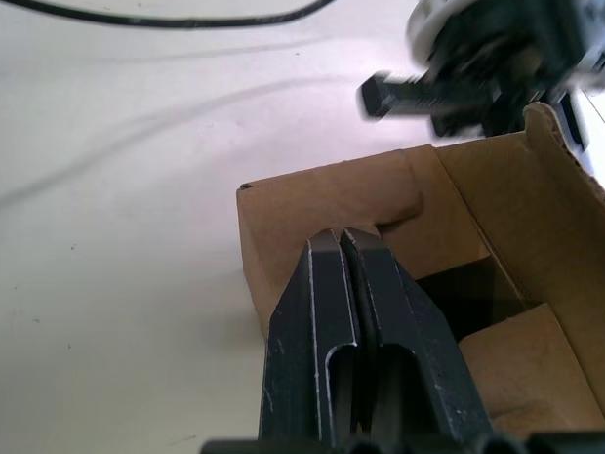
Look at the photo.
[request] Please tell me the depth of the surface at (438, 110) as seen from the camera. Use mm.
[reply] Looks like 149 mm.
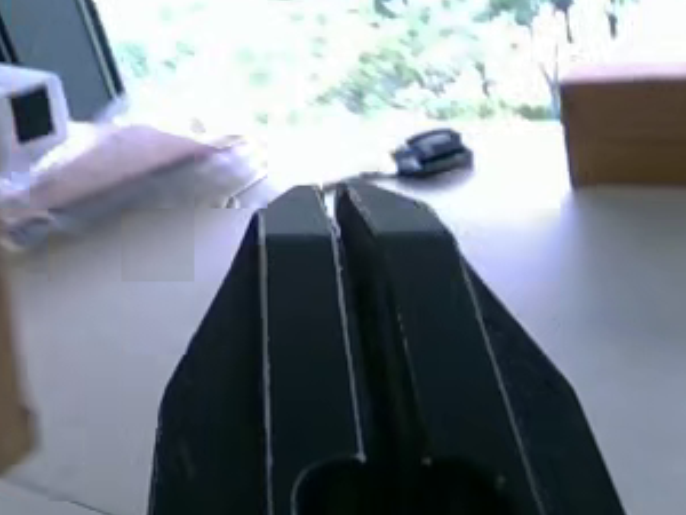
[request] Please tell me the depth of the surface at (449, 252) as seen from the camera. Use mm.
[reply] Looks like 78 mm.
